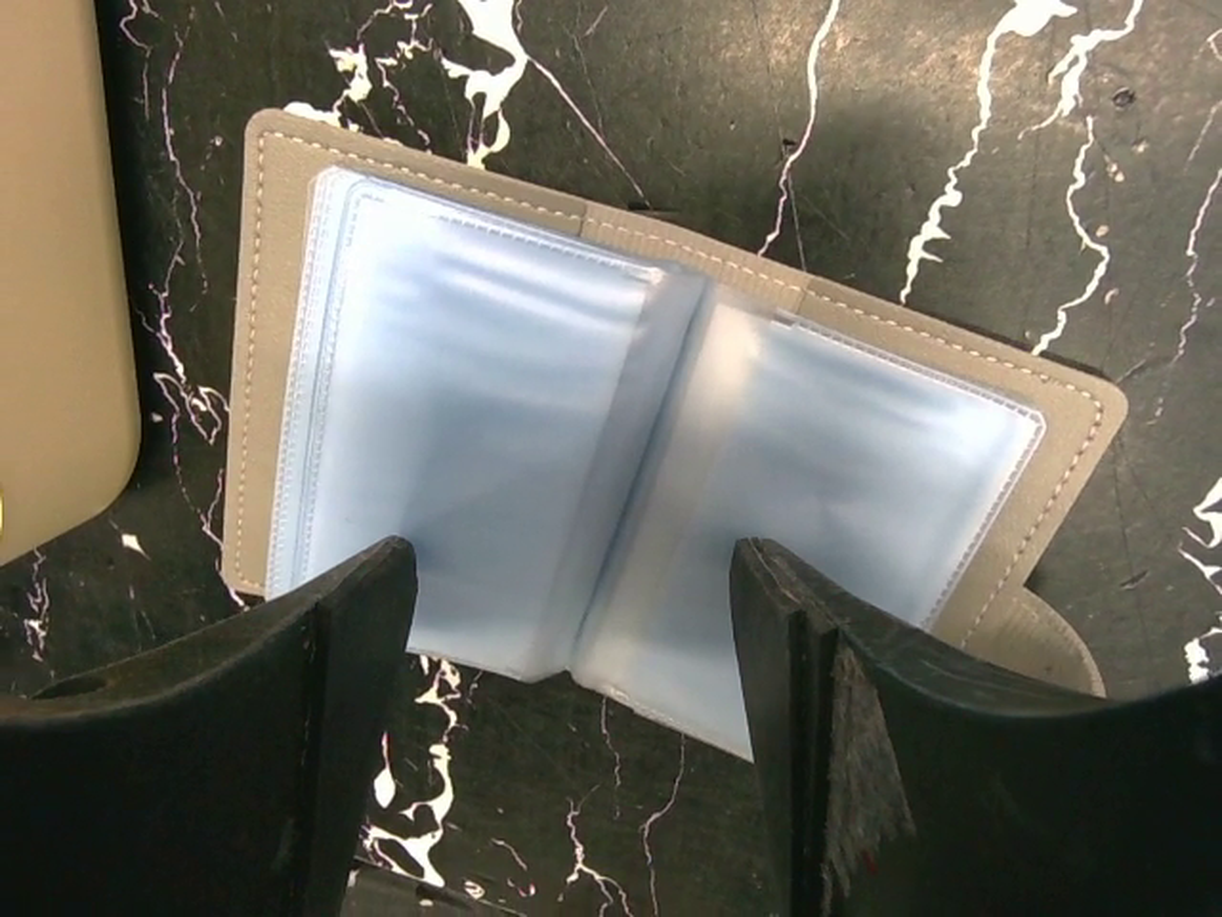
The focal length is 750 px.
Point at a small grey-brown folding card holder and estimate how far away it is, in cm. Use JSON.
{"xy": [558, 390], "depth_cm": 14.0}
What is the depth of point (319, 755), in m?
0.096
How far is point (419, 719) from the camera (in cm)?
20.4
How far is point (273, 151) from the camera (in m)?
0.151
